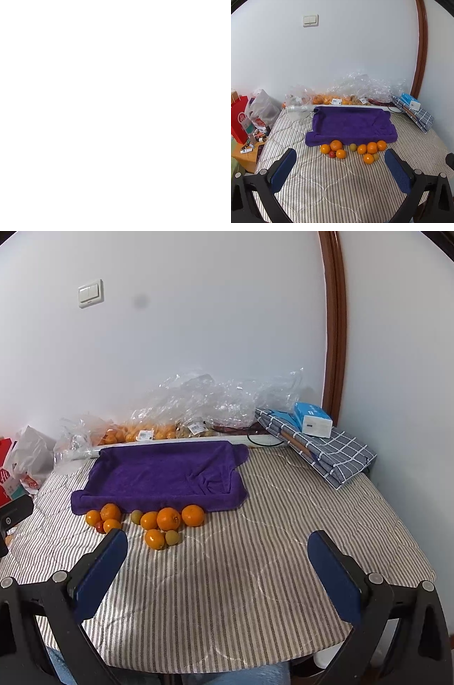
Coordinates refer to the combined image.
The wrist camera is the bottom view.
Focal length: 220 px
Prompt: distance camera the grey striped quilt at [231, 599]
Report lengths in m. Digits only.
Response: 0.254

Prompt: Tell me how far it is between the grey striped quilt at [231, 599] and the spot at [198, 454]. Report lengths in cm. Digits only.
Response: 36.9

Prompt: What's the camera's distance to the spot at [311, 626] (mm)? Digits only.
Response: 209

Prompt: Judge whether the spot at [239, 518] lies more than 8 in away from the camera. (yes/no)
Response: Yes

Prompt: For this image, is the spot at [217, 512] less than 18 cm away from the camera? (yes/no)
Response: No

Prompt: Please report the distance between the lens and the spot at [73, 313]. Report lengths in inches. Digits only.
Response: 18.0

